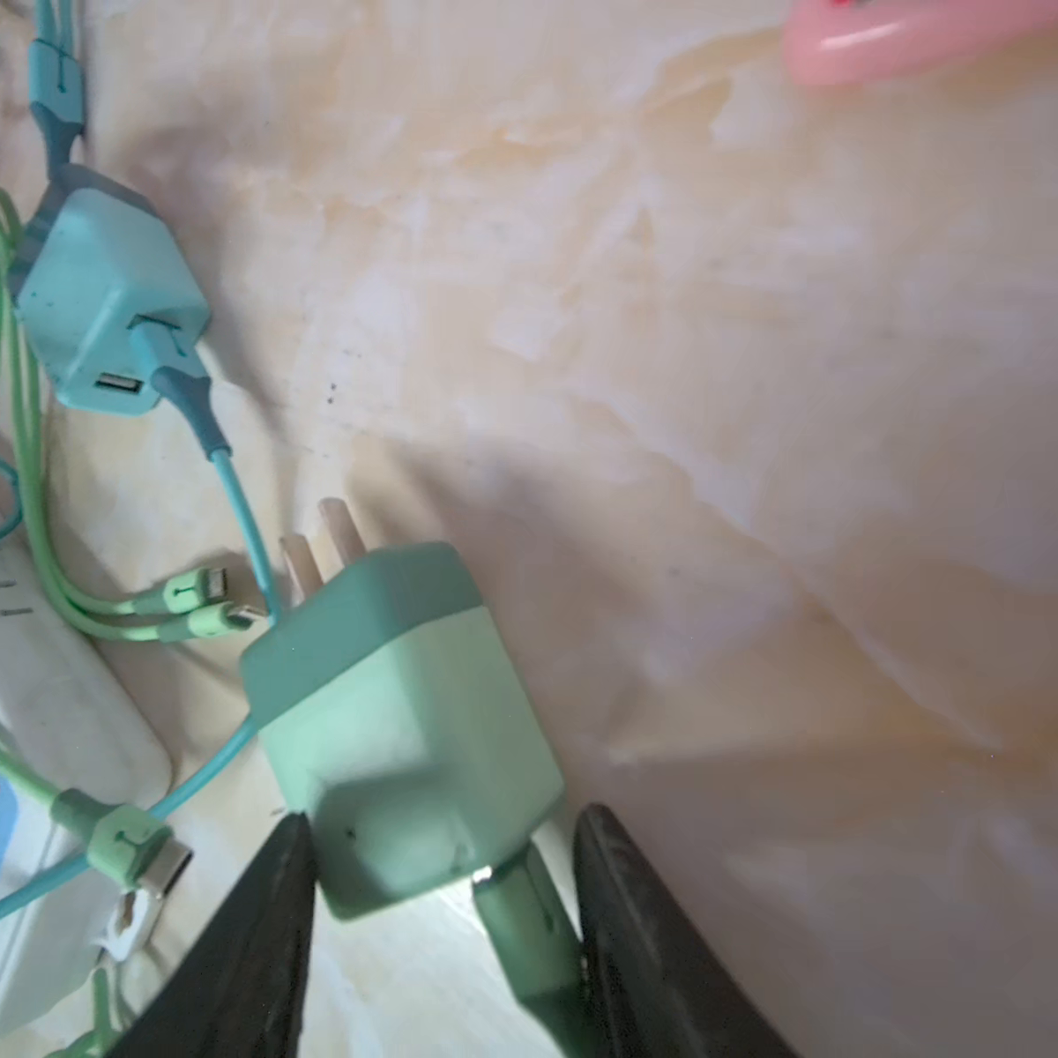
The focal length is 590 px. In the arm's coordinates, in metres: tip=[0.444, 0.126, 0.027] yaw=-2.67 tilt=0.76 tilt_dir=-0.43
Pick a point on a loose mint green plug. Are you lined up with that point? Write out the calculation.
Loose mint green plug: at (400, 723)
Where the gripper would land if lowered straight down: (450, 846)
Gap right in the image ≈ 0.001 m
Gap up in the image ≈ 0.021 m
Image right, in the arm's axes = (cos(yaw), sin(yaw)) = (cos(-2.67), sin(-2.67)) = (-0.891, -0.454)
Image up, in the arm's axes = (-sin(yaw), cos(yaw)) = (0.454, -0.891)
Move = gap right × image right + gap up × image up = 0.001 × (-0.891, -0.454) + 0.021 × (0.454, -0.891) = (0.009, -0.019) m
Goal = tip + move = (0.444, 0.126) + (0.009, -0.019) = (0.453, 0.107) m
Distance to move = √(0.009² + (-0.019)²) = 0.021 m
Lined up (within 0.02 m)? 0.021 ≥ 0.02, so no
